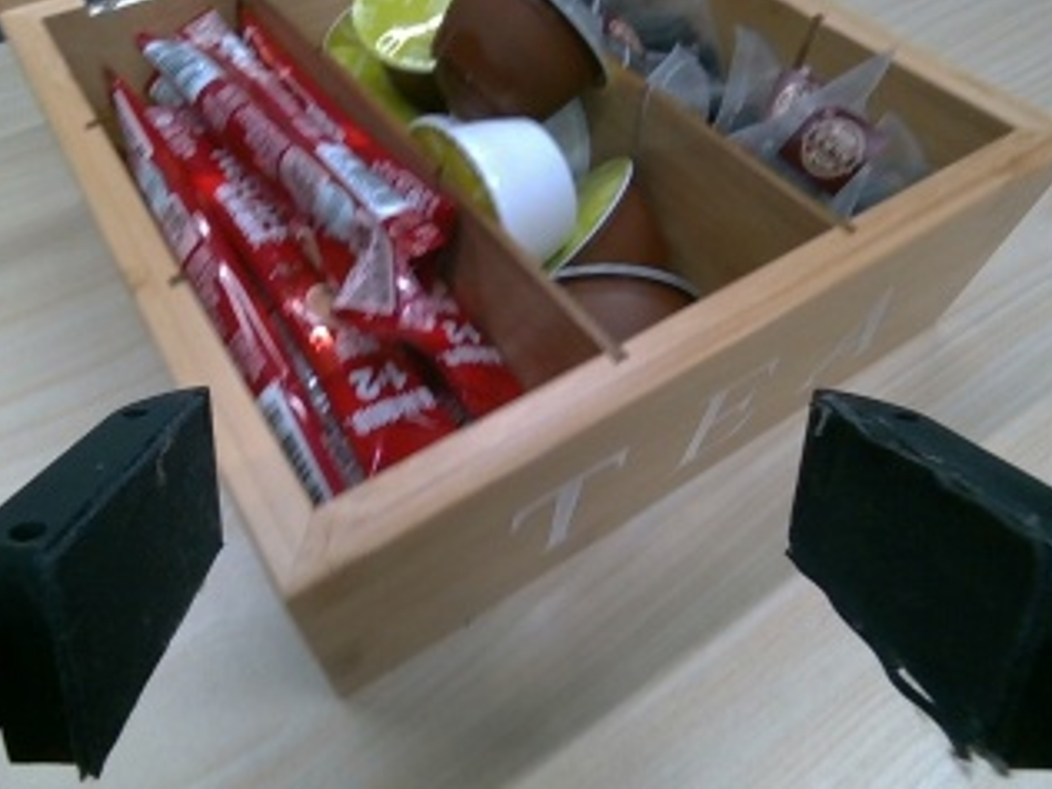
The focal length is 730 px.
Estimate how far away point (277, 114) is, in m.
0.197
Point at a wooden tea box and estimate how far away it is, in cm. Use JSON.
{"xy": [394, 560], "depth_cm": 13.3}
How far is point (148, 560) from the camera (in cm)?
7.6
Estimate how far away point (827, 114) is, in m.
0.198
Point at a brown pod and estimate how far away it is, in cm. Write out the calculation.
Pixel: (517, 48)
Edges: (434, 54), (600, 54)
Span in pixels = 600 - 434 = 166 px
True span ≈ 4.6 cm
Distance from the camera = focal length · true span / span in pixels = 730 · 4.6 / 166 = 20.2 cm
